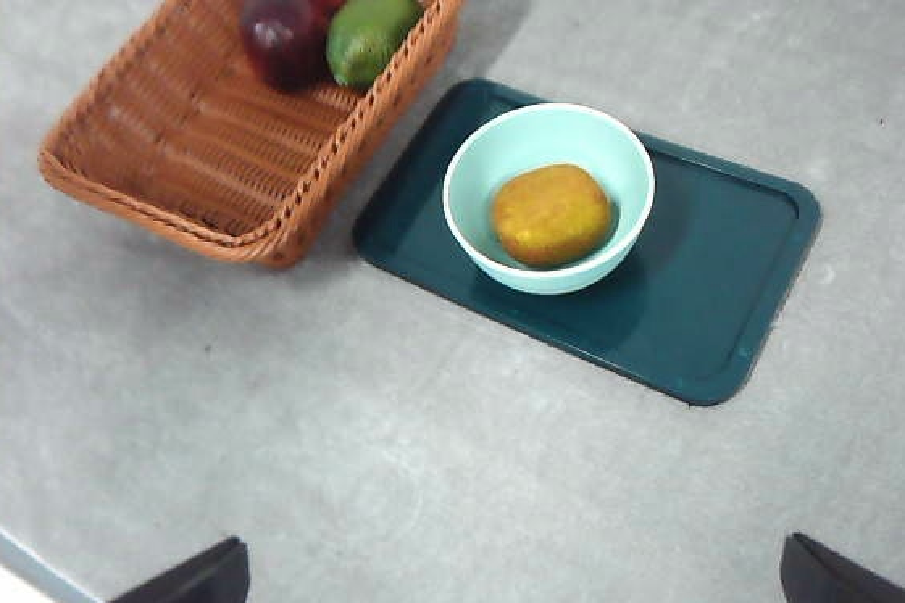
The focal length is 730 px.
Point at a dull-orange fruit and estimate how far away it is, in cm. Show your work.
Position in the image: (550, 215)
Opposite edges: (500, 241), (604, 189)
Span in the image = sqrt((604 - 500)**2 + (241 - 189)**2) = 116 px
Real span ~ 6.8 cm
Distance = focal length * real span / span in the image = 730 * 6.8 / 116 = 42.8 cm
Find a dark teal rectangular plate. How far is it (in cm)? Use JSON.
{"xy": [729, 289], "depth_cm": 43.9}
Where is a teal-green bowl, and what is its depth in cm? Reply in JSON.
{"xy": [468, 162], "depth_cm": 43.5}
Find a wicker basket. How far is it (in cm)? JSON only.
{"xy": [228, 145], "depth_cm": 51.5}
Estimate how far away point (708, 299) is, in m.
0.438
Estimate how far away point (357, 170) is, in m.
0.489
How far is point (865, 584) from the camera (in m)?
0.101
